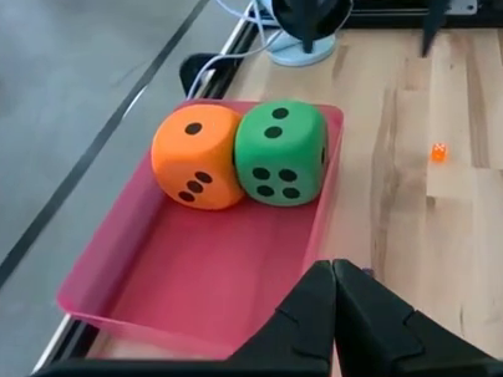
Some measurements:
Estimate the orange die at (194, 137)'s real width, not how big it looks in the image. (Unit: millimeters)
Approximately 77 mm.
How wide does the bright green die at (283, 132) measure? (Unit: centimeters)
Approximately 8.3 cm.
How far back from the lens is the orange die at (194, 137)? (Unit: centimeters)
Approximately 37.7 cm.
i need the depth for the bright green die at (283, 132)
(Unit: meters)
Approximately 0.367 m.
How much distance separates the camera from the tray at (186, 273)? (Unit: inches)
Approximately 15.0 in.
